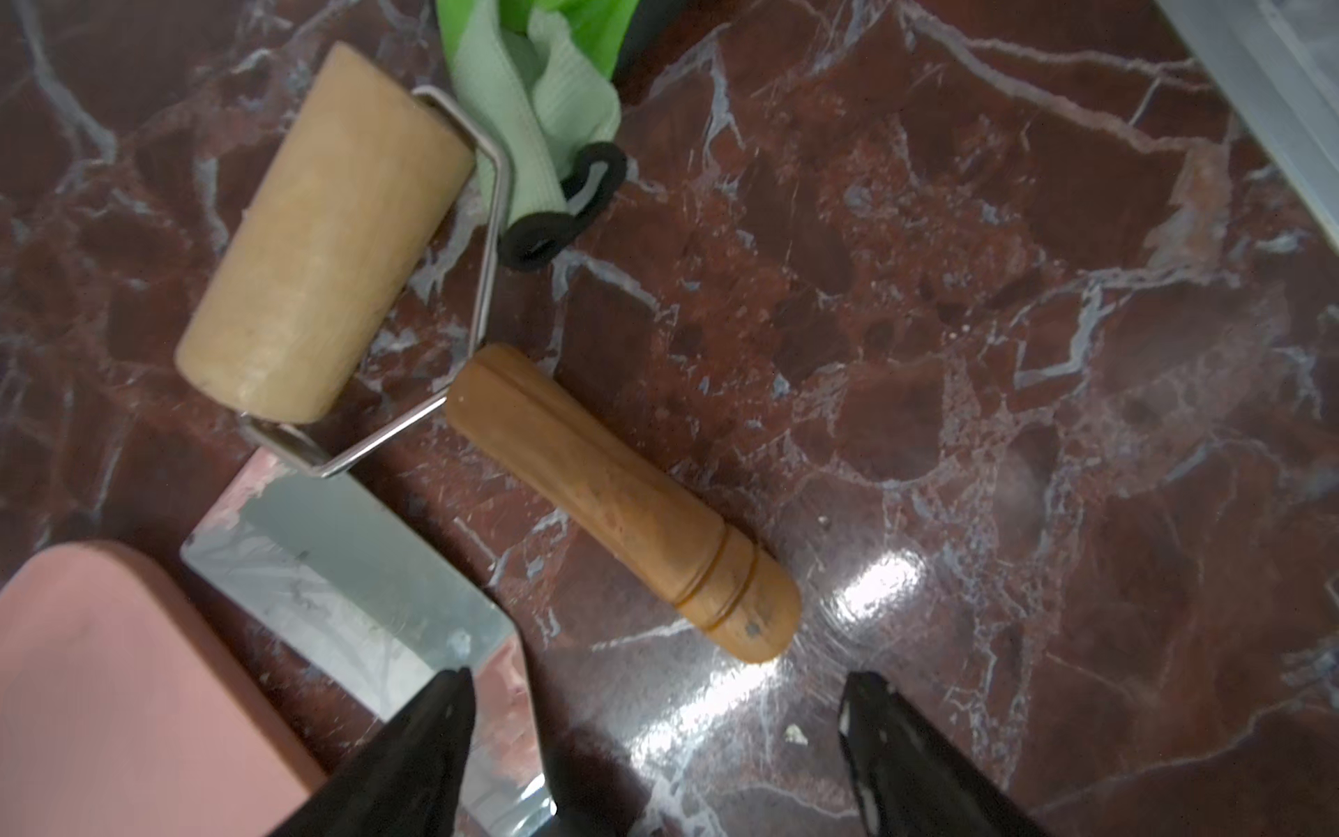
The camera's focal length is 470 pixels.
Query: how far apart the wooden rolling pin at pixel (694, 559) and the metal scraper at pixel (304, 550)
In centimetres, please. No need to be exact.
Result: about 13 centimetres
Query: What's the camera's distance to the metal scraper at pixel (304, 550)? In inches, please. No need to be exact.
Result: about 6 inches
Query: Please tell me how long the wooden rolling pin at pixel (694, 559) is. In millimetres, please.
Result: about 115 millimetres
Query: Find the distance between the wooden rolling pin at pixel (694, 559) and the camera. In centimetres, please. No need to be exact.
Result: about 13 centimetres
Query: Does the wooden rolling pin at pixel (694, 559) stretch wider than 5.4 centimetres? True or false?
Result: false
